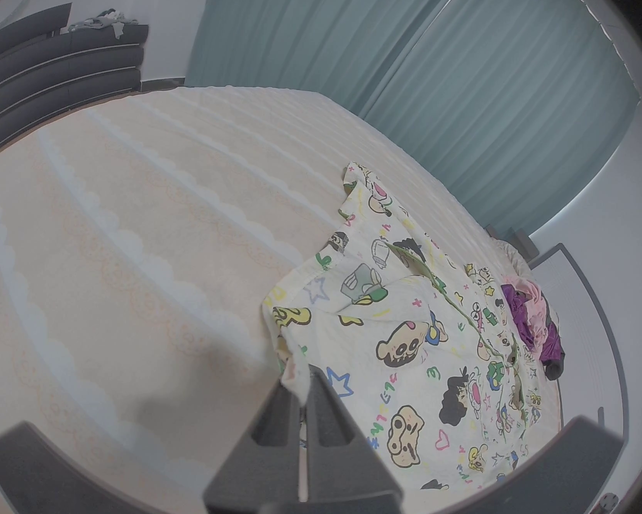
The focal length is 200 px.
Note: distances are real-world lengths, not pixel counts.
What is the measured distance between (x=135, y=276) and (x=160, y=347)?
0.046 metres

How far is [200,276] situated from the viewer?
111 millimetres

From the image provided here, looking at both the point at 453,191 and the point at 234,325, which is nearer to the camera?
the point at 234,325

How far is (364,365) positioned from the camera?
0.117 m

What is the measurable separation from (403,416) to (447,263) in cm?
22.9

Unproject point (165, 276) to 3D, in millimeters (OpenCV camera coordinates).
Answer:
(-93, 11, 98)

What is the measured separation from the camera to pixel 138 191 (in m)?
0.117

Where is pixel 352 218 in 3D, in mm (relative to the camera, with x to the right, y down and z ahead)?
(37, -45, 231)

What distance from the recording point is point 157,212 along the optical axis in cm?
11.7

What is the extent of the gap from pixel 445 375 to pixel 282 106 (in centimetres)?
61.5

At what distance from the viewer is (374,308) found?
0.488 ft

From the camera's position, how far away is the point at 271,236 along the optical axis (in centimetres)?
16.0

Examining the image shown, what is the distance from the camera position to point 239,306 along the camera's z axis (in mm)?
114

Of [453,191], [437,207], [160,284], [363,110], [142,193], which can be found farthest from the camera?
[453,191]

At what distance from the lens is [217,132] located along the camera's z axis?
220 mm

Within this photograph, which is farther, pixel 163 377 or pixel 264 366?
pixel 264 366

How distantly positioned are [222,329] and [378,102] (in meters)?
1.568

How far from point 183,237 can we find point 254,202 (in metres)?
0.075

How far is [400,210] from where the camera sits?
0.288 m

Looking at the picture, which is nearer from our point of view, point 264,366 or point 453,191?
point 264,366

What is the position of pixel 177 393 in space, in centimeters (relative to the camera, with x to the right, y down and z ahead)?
(-6.7, 6.6, 6.9)

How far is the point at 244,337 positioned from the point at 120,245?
0.101m

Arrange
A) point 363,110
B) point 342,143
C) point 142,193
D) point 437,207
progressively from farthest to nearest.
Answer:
point 363,110 → point 437,207 → point 342,143 → point 142,193
